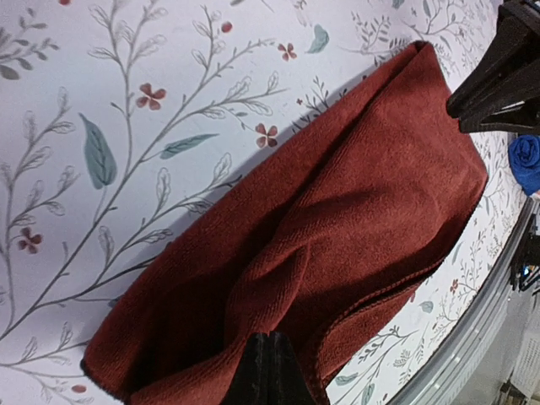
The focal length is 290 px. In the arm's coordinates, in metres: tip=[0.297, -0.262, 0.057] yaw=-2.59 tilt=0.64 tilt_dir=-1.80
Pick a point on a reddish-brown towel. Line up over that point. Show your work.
Reddish-brown towel: pixel (321, 229)
Going straight down, the gripper lands at: (238, 316)
Error right in the picture: about 0.047 m
Error up in the picture: about 0.037 m
Picture right, in the arm's axes = (cos(yaw), sin(yaw)) = (cos(-2.59), sin(-2.59)) = (-0.852, -0.524)
Picture up, in the arm's axes = (-sin(yaw), cos(yaw)) = (0.524, -0.852)
Move = error right * picture right + error up * picture up = 0.047 * (-0.852, -0.524) + 0.037 * (0.524, -0.852) = (-0.021, -0.056) m
Goal = tip + move = (0.297, -0.262) + (-0.021, -0.056) = (0.276, -0.318) m
Length of the move = sqrt((-0.021)^2 + (-0.056)^2) = 0.060 m
Lined up to begin with (within 0.02 m)? 0.060 >= 0.02, so no
